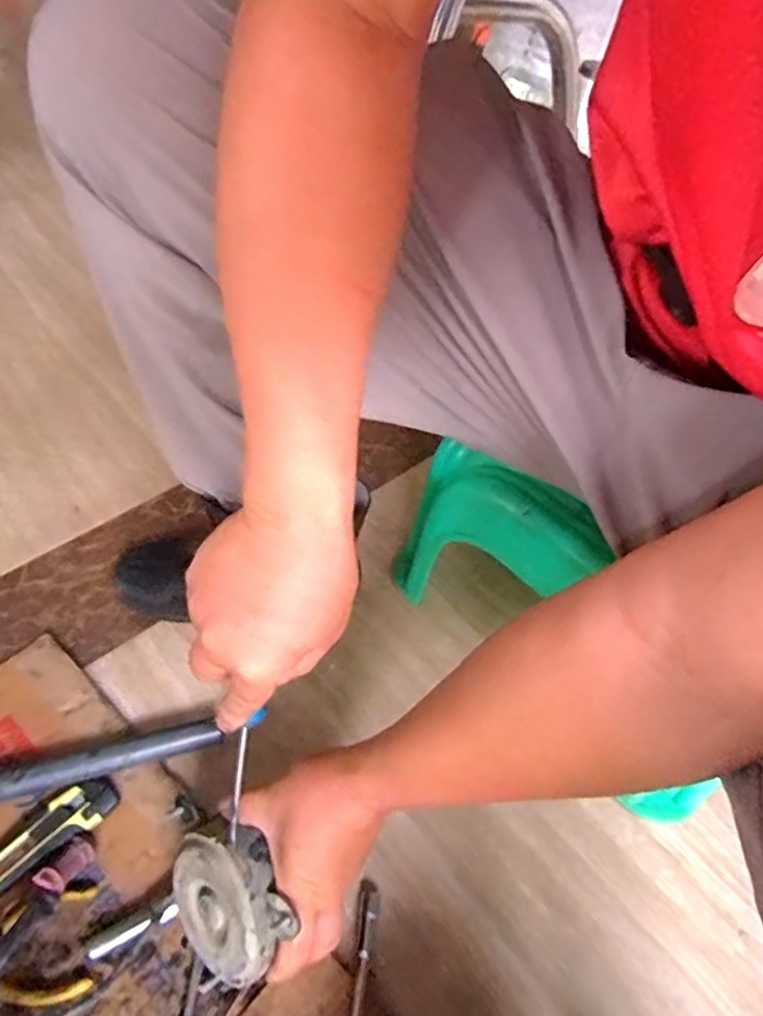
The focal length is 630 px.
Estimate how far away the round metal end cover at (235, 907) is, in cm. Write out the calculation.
Edges: (191, 833), (251, 988)
True size ≈ 11.7 cm
Size in the image = √((251 − 191)² + (988 − 833)²) = 166 px
Distance from the camera = focal length × true size / size in the image = 630 × 11.7 / 166 = 44.4 cm
